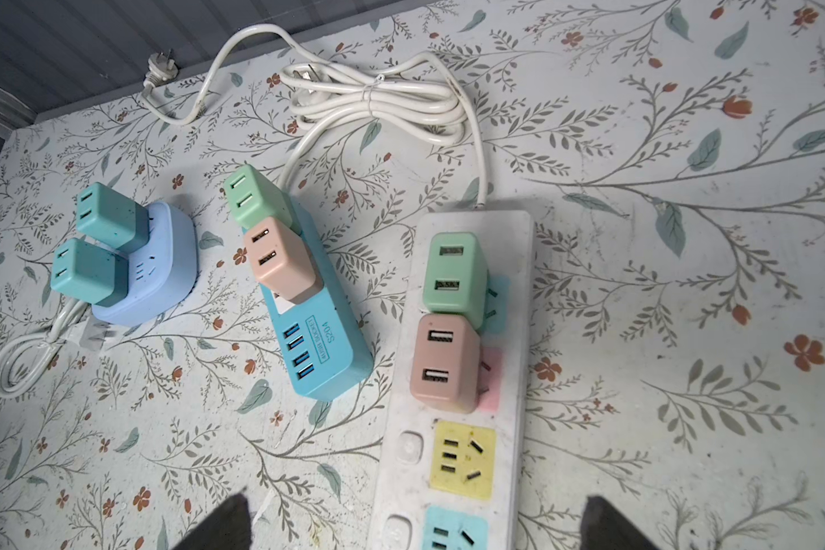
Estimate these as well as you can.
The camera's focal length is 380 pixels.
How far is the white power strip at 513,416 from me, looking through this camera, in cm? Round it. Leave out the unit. 21
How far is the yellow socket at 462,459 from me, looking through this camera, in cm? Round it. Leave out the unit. 21
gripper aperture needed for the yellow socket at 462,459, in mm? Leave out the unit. 34
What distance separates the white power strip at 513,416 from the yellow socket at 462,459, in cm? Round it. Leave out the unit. 4
